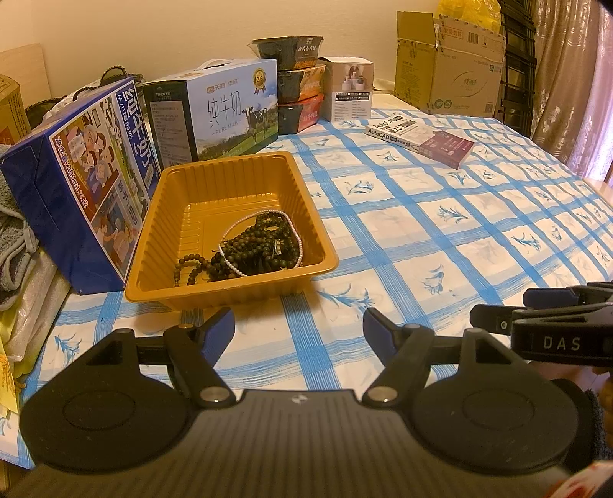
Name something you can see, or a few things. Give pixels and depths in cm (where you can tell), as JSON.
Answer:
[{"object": "thin white bead strand", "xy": [230, 264]}, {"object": "cardboard box", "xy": [448, 65], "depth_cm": 77.5}, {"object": "small white box", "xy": [349, 92], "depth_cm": 70.9}, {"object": "orange plastic tray", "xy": [169, 276], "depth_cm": 32.1}]

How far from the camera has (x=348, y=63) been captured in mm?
652

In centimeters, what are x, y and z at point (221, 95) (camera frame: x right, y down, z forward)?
(-13.4, -25.6, 44.0)

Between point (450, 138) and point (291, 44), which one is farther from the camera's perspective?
point (450, 138)

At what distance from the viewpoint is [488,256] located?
351mm

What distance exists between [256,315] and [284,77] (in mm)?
545

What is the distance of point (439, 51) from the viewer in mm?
737

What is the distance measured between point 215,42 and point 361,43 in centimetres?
68.4

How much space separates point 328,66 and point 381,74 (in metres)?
0.78

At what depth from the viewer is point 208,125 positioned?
441 millimetres

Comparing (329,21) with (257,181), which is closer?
(257,181)

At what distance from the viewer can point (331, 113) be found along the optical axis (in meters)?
0.74

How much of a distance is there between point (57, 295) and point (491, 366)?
0.44 metres

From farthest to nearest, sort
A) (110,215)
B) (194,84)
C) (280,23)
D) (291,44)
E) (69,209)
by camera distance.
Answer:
(280,23)
(291,44)
(194,84)
(110,215)
(69,209)

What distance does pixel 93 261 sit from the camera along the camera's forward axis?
0.924ft

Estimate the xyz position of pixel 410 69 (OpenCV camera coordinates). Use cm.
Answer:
(44.0, -67.5, 90.6)

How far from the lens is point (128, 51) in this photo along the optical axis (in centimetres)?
87.5

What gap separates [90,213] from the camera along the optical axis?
25.9cm
